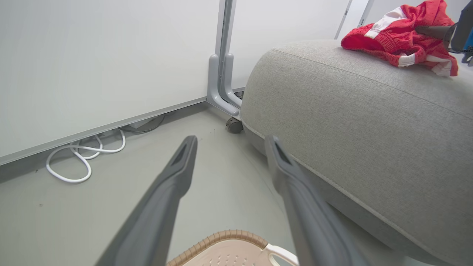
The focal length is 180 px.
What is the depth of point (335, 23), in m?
1.22
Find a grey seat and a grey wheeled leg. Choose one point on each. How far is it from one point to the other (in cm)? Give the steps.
Grey seat: at (351, 121), depth ≈ 31.7 cm
Grey wheeled leg: at (213, 85), depth ≈ 70.9 cm
Offset across the image ≈ 33.2 cm
Depth offset = 70.9 − 31.7 = 39.2 cm
Total distance = √(offset across the image² + depth offset²) = √(33.2² + 39.2²) = 51.4 cm
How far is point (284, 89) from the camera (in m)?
0.40
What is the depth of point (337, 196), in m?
0.38
